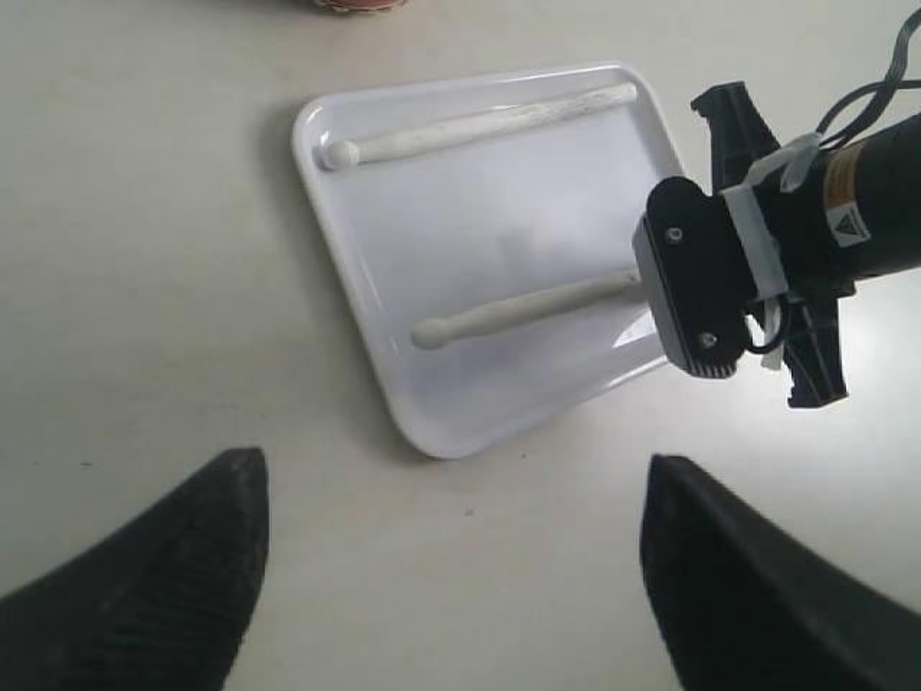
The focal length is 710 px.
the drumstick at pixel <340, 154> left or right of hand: left
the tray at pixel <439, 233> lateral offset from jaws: 1.2 cm to the left
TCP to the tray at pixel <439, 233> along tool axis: 27.4 cm
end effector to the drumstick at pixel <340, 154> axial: 26.2 cm
